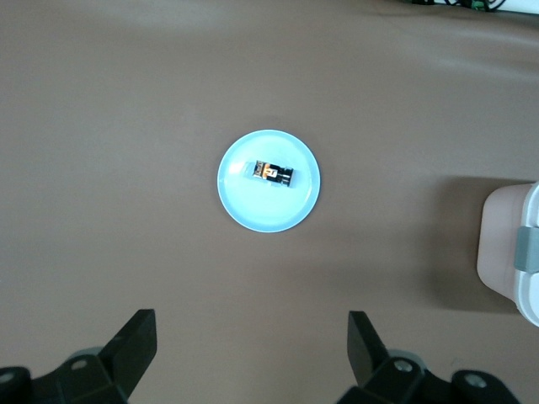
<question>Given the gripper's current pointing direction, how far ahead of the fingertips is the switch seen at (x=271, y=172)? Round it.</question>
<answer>42 centimetres</answer>
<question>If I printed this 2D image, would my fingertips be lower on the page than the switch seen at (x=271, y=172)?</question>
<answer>yes</answer>
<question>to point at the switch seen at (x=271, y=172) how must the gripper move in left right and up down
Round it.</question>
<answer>1 centimetre right / 8 centimetres up</answer>
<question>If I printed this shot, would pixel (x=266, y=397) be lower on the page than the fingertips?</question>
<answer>yes</answer>
